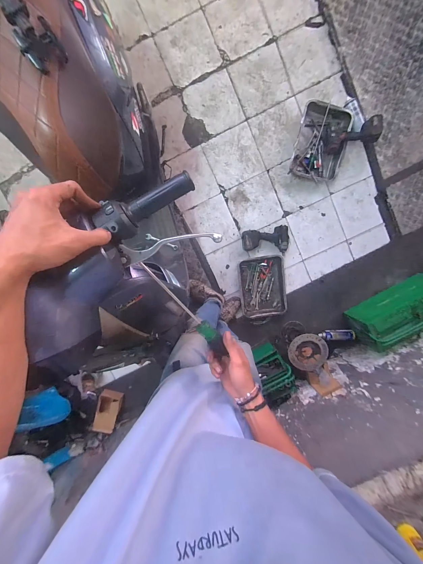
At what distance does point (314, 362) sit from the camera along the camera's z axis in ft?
4.030

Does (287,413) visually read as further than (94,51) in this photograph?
Yes

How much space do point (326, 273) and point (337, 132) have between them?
80.2 cm

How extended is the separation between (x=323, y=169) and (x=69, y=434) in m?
2.420

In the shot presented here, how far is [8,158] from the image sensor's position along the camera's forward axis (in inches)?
48.42

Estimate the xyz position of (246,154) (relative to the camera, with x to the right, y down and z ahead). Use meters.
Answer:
(0.209, -0.763, 1.276)

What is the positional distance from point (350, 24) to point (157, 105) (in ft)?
3.756

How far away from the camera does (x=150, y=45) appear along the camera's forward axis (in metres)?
1.183

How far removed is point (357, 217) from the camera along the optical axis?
134.0cm

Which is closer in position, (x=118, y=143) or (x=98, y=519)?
(x=98, y=519)

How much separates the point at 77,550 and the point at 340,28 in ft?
6.798

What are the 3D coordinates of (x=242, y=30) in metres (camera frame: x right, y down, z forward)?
(0.167, -1.381, 1.170)

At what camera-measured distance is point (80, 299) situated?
34.9 cm

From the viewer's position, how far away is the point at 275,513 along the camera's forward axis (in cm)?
24.0

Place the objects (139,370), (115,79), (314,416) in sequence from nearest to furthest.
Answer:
(115,79), (314,416), (139,370)

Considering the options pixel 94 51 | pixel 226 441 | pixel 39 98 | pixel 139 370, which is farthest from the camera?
pixel 139 370

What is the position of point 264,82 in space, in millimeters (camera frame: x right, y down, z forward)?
(305, -1144, 1224)

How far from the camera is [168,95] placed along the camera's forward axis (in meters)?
1.229

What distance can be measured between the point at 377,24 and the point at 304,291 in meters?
1.541

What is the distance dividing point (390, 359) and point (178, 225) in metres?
1.500

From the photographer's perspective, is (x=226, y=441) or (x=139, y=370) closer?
(x=226, y=441)

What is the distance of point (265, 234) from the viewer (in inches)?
51.27

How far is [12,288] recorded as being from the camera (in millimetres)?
256
